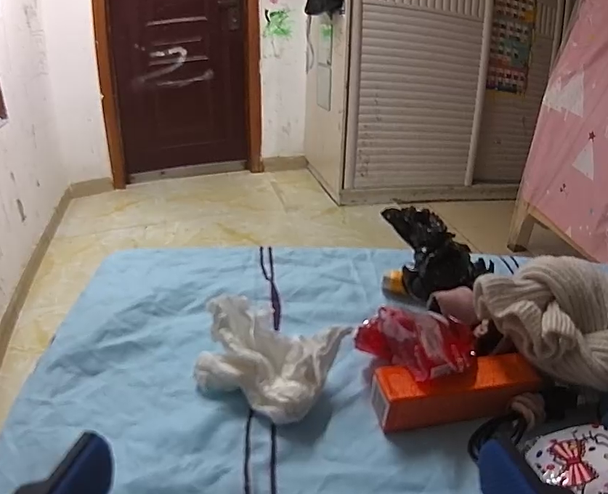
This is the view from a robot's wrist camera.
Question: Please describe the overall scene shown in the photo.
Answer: A surface covered with light blue cloth holds several loose items, most of them gathered on the right side. Behind it is a room with a pale tiled floor, a dark red door in a wooden frame, and a white cabinet with slatted doors. The walls bear scribbles and marks.

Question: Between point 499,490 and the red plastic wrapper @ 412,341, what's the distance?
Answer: 12.4 cm.

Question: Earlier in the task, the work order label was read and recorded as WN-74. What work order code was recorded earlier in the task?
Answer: WN-74

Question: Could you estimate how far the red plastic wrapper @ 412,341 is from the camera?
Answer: 21.2 cm.

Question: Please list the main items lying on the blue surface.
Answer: White crumpled plastic or tissue, black plastic, red wrapper, orange box, beige knit item, dark cord

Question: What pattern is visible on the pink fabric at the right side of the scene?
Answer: White triangles

